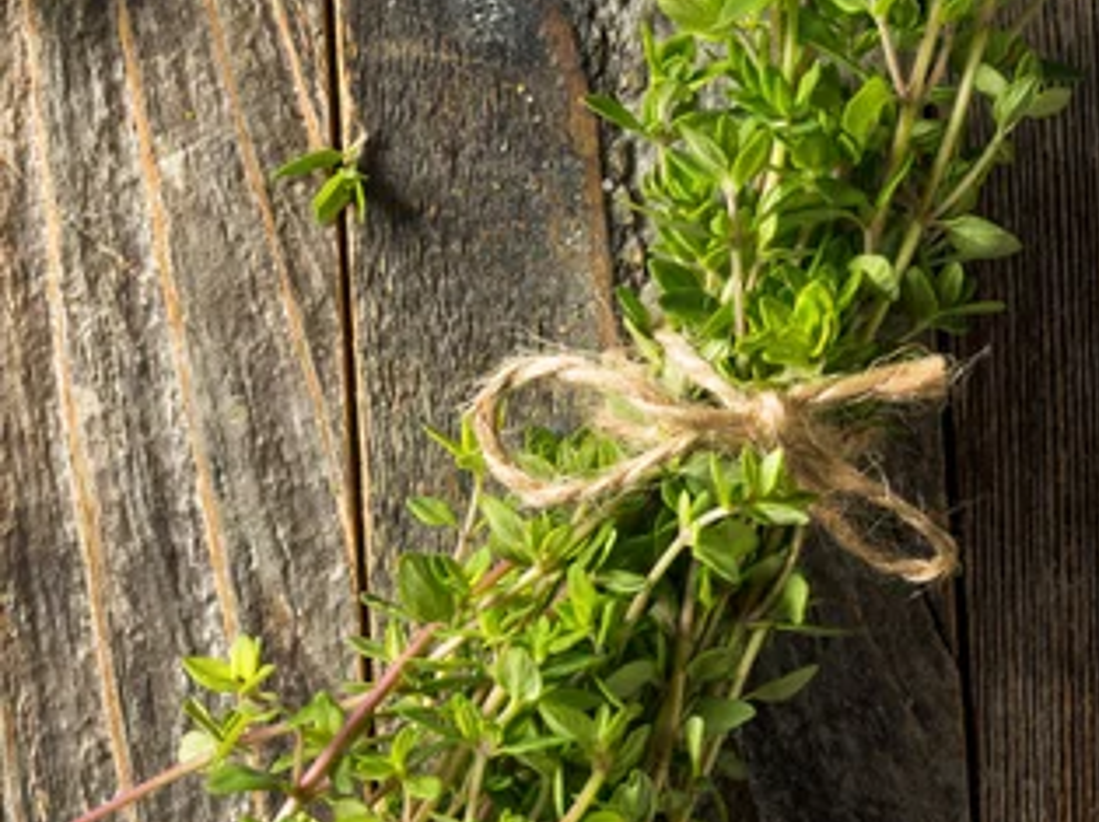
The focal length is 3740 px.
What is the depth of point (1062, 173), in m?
0.410
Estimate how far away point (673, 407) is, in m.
0.376
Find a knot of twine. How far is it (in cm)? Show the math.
Position in the image: (729, 431)
Edges: (477, 397), (939, 519)
Size in the image = sqrt((939 - 477)**2 + (519 - 397)**2) = 478 px
True size ~ 4.8 cm
Depth = focal length * true size / size in the image = 3740 * 4.8 / 478 = 37.6 cm
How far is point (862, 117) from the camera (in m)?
0.378
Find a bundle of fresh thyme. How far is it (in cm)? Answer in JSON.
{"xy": [691, 571], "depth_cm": 39.0}
